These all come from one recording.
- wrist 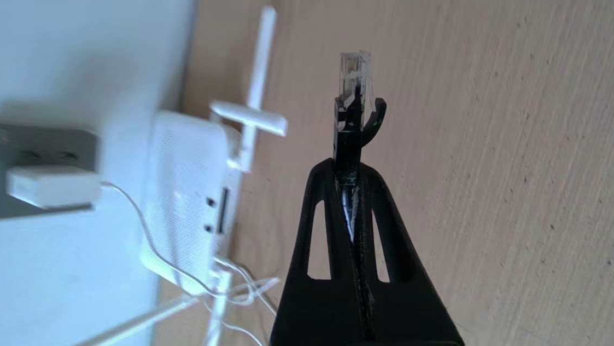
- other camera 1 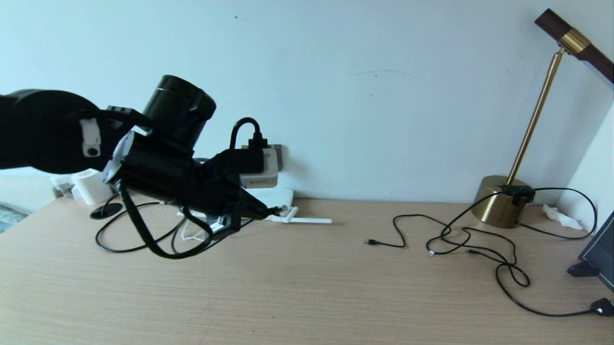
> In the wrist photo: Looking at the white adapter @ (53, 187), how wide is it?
39 millimetres
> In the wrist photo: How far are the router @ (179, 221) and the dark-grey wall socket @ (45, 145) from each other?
146 millimetres
